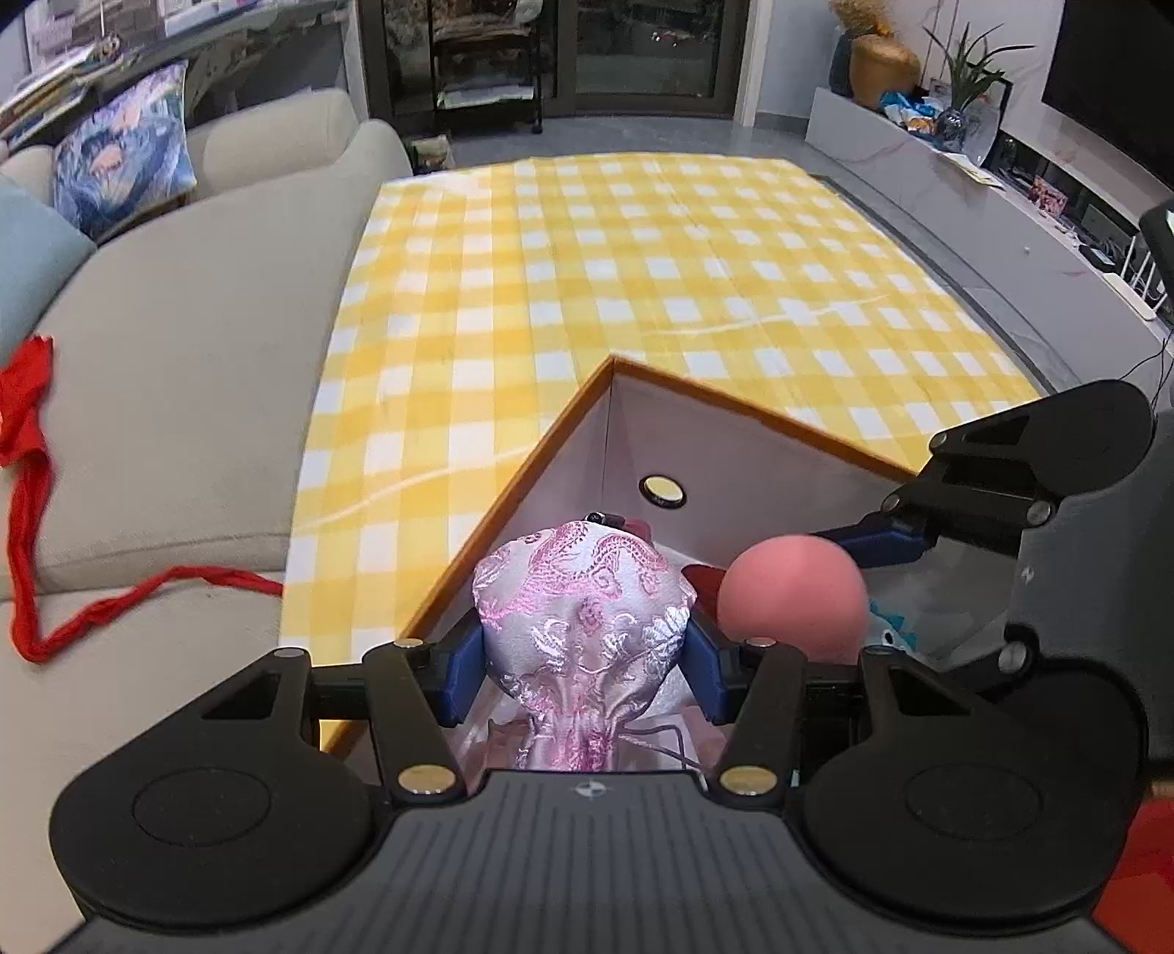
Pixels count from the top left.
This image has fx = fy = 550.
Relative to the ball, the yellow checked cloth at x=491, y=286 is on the left in the image.
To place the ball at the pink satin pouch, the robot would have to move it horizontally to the left in the image.
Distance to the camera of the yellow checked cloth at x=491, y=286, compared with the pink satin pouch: farther.
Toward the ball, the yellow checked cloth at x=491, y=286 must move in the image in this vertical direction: down.
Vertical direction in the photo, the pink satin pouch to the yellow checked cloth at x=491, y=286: up.
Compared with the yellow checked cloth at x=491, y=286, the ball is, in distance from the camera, closer.
